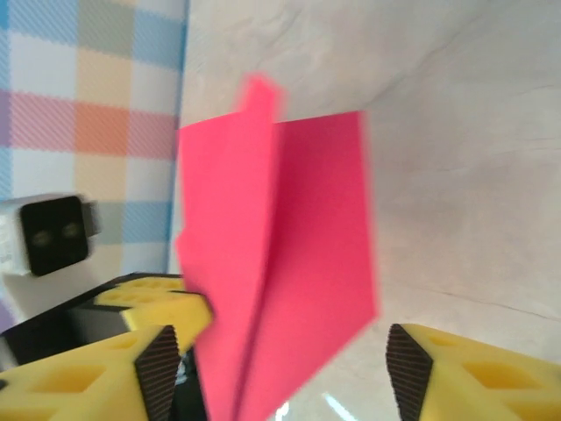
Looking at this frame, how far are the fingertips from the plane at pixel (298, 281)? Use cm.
6 cm

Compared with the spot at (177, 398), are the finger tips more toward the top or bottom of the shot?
top

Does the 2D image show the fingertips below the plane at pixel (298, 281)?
yes

